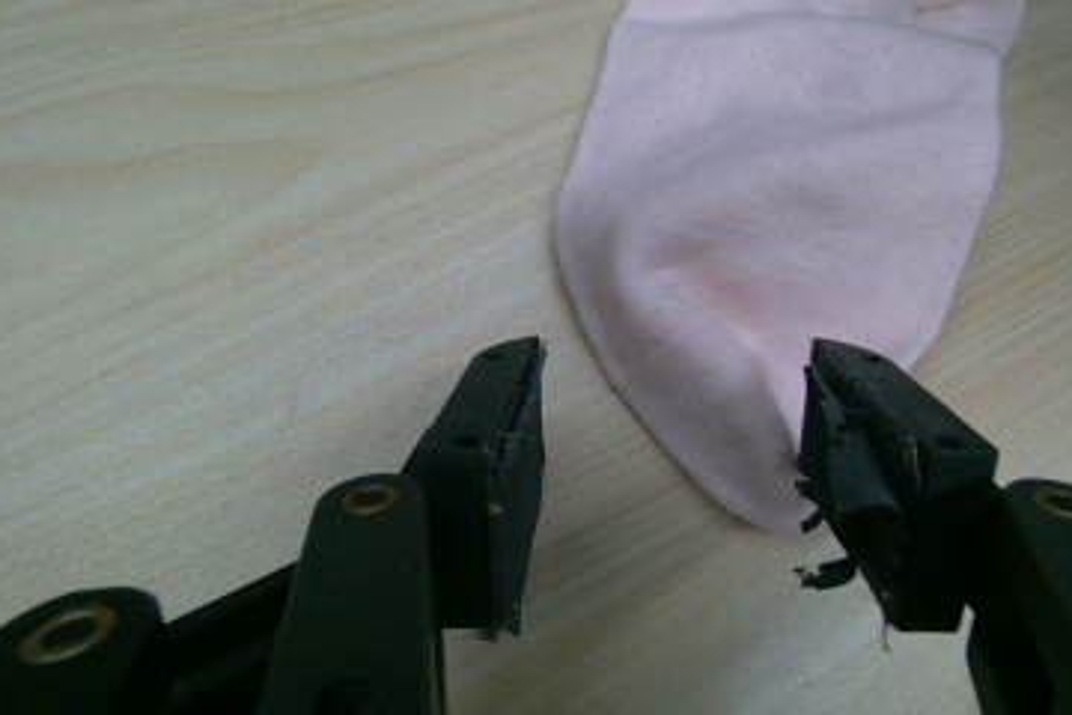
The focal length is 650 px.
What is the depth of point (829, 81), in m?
0.134
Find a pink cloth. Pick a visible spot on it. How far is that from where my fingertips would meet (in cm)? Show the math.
Where the fingertips would meet: at (678, 394), depth ≈ 11.2 cm
Pink cloth: at (784, 174), depth ≈ 12.0 cm
Ahead = object depth - fingertip depth = 12.0 - 11.2 = 0.8 cm
Right of the fingertips ≈ 2.1 cm
Down from the fingertips ≈ -4.1 cm
Distance = √(ahead² + right² + down²) = √(0.8² + 2.1² + (-4.1)²) = 4.7 cm
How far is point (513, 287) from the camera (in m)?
0.126
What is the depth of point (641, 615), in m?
0.109
